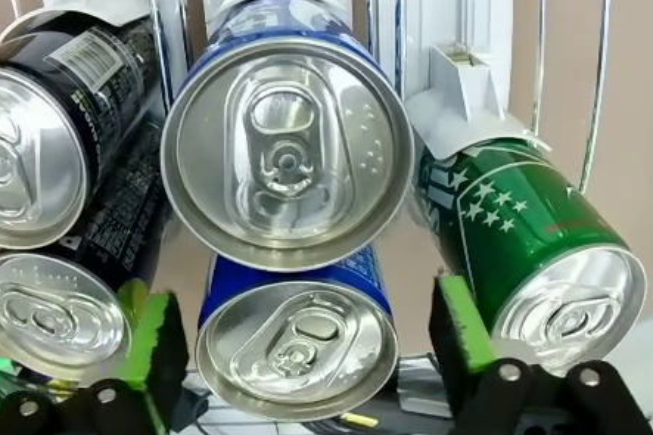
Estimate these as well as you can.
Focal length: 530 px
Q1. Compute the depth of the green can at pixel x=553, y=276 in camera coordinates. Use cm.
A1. approximately 11.8cm

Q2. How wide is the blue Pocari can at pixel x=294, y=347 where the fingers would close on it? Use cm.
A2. approximately 4.9cm

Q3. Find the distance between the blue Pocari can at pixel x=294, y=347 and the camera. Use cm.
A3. approximately 12.7cm

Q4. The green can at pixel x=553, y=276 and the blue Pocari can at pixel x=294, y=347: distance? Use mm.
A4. approximately 68mm

